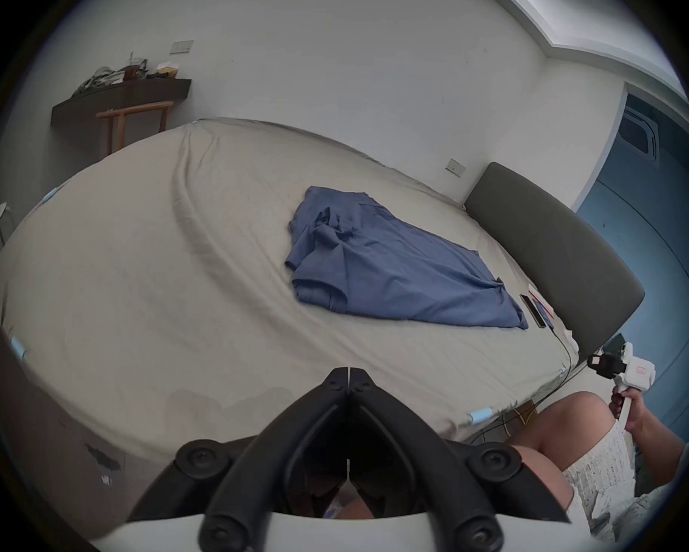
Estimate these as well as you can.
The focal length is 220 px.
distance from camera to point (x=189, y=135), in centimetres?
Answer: 55.3
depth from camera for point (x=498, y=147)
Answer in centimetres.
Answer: 125.5
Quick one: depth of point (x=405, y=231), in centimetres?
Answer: 52.8
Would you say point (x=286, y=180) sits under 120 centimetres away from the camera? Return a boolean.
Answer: True
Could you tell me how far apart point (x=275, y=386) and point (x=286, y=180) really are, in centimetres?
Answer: 49.4
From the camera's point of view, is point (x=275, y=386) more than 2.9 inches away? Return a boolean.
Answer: True
